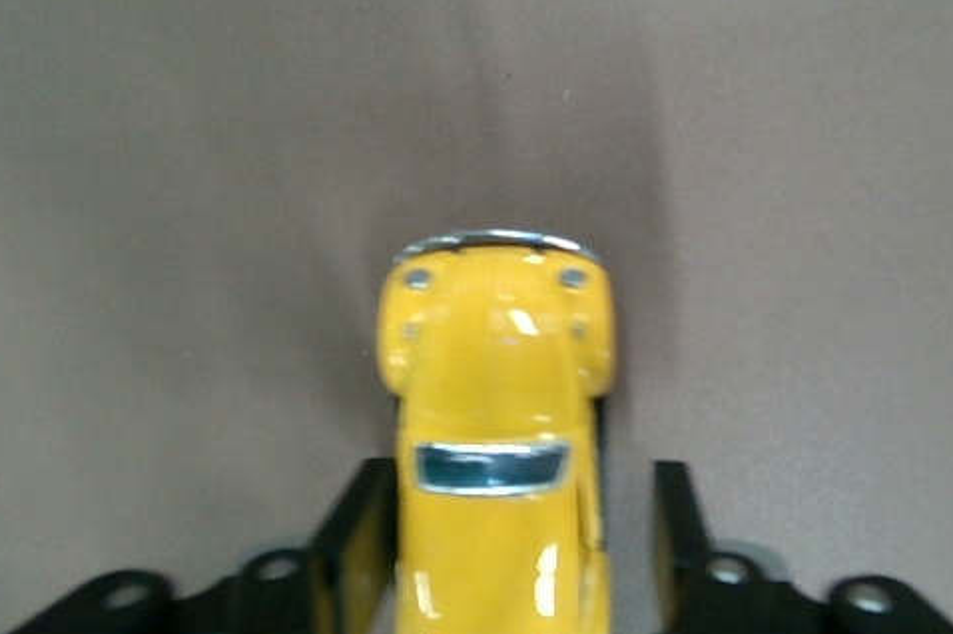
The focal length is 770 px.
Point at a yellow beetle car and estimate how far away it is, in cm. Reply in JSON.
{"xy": [495, 317], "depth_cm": 13.8}
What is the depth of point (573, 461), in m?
0.14
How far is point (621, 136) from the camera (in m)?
0.16
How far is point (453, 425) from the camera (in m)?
0.14
